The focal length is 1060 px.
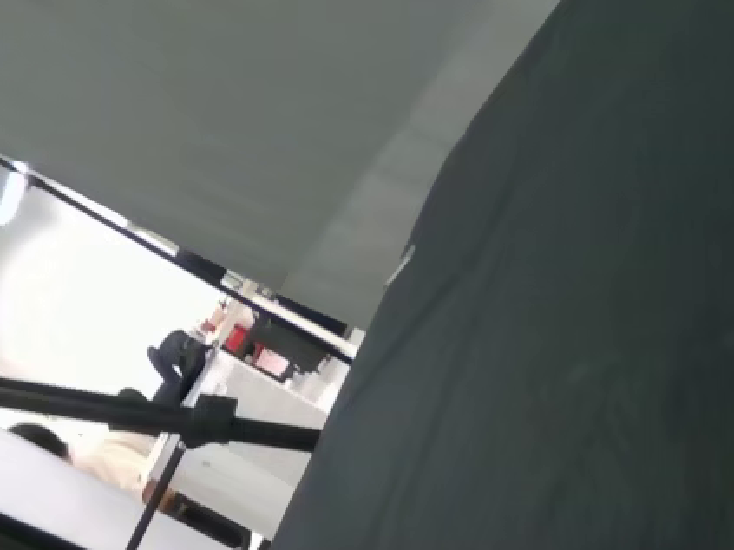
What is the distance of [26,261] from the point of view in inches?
293.07

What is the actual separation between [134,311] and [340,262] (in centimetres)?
613.5

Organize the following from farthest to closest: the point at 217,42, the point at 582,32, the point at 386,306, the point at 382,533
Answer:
1. the point at 217,42
2. the point at 386,306
3. the point at 582,32
4. the point at 382,533

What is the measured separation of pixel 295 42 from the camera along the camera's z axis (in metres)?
1.268

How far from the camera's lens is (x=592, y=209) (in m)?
0.438

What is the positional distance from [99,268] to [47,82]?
6.237 meters

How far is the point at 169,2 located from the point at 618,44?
0.818 meters

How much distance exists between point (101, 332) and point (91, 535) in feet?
18.282

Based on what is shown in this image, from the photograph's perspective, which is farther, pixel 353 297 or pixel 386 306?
pixel 353 297

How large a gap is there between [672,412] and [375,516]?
0.798ft

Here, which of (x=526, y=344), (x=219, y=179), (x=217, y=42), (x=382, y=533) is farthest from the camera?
(x=219, y=179)

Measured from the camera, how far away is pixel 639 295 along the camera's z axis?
1.099ft

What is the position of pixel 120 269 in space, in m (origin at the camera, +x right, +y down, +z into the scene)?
(-1.713, -0.032, 7.504)

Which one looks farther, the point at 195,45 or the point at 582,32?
the point at 195,45

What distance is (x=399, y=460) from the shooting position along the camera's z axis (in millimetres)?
503

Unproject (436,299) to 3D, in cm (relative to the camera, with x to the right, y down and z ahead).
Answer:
(4.2, 1.5, 64.1)

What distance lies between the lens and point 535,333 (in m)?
0.413

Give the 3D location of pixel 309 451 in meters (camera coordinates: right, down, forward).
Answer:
(-0.044, 0.135, 0.800)

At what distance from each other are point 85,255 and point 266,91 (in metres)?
6.442

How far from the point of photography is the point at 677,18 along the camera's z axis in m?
0.487

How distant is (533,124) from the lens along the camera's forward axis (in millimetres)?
668

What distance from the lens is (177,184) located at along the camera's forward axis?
1.485m

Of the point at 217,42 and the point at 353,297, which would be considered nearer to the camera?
the point at 217,42
